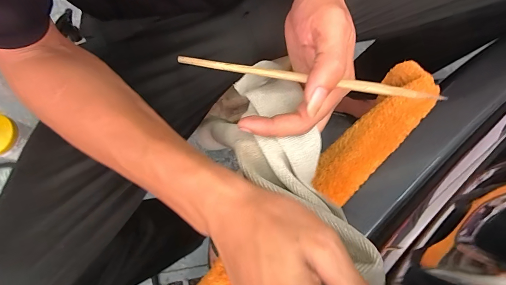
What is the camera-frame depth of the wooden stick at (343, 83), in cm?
26.9
